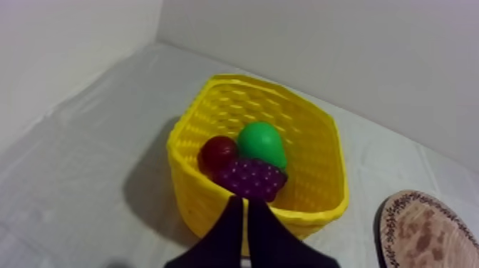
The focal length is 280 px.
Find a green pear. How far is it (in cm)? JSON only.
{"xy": [261, 142], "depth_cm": 36.8}
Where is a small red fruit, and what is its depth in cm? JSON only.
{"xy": [217, 152], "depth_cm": 34.8}
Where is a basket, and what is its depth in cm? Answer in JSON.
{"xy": [314, 150], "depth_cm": 36.7}
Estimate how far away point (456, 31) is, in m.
0.451
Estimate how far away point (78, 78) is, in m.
0.419
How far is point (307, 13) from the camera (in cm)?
54.2
